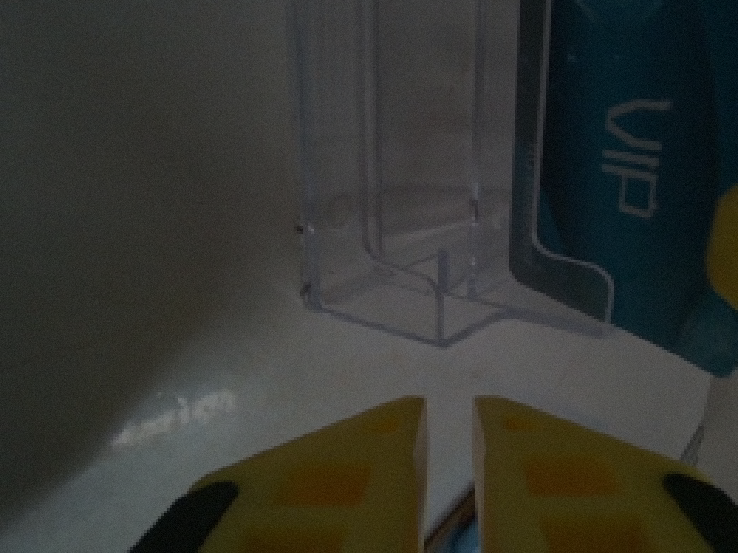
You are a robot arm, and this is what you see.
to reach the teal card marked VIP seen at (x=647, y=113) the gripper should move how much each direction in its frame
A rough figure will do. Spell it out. right three centimetres, then up five centimetres, then forward two centimetres
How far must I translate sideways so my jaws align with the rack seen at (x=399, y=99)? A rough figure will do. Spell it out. left one centimetre
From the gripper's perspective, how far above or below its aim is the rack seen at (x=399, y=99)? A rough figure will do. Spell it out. up four centimetres
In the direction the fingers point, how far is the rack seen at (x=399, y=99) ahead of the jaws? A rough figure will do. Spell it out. five centimetres
